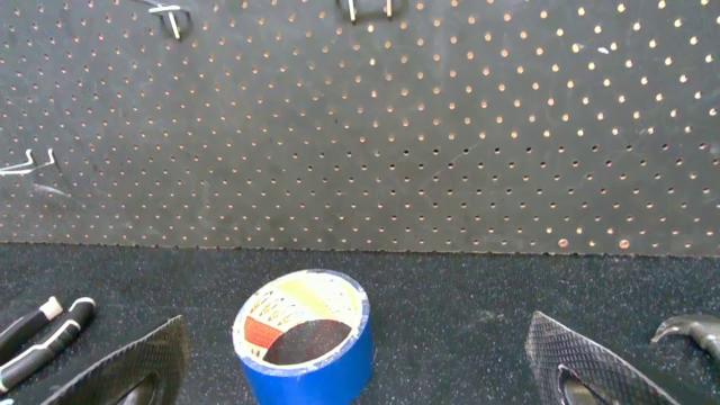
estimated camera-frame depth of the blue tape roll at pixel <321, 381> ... 0.212 m
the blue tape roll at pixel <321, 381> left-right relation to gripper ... left
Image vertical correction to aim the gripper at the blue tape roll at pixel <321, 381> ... down
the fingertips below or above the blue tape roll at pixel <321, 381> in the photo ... above
